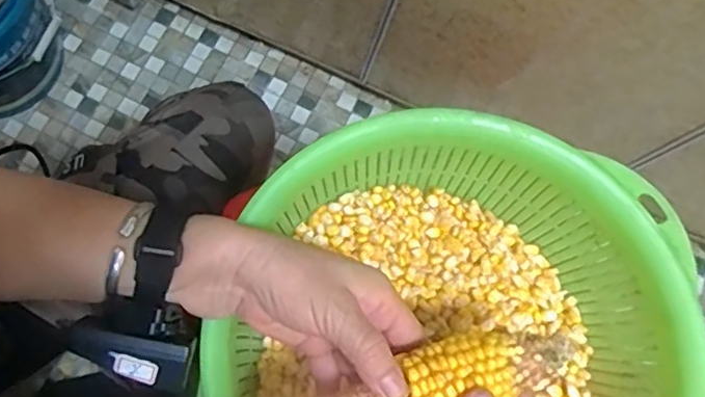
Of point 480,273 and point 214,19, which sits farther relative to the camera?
point 214,19

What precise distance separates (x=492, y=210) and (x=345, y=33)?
19.66 inches

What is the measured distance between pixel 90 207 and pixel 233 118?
263mm

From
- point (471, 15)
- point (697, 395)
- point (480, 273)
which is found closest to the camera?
point (697, 395)

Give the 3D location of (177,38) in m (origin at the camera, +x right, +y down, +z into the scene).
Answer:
(-0.316, -0.286, 1.084)

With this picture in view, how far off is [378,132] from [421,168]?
0.061m

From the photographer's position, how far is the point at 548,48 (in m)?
0.771

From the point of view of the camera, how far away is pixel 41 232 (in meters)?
0.343

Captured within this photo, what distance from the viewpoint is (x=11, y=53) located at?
0.860 meters

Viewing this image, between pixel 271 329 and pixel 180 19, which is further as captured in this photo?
pixel 180 19

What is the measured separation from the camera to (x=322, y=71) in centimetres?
108.7

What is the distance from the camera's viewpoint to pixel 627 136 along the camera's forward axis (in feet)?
2.892

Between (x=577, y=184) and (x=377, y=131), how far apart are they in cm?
14.2

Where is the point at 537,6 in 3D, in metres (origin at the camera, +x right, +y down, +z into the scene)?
(0.203, -0.213, 0.710)

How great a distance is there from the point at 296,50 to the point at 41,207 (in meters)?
0.794

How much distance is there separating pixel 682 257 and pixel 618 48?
35.4 cm

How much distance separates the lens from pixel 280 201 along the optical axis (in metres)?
0.436

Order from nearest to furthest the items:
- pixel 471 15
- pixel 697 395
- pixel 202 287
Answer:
pixel 202 287
pixel 697 395
pixel 471 15

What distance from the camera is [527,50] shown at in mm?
795

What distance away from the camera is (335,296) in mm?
354

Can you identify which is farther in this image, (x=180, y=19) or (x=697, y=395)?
(x=180, y=19)

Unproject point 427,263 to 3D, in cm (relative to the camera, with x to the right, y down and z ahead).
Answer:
(5.4, 4.8, 48.6)

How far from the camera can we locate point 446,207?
50.5 cm
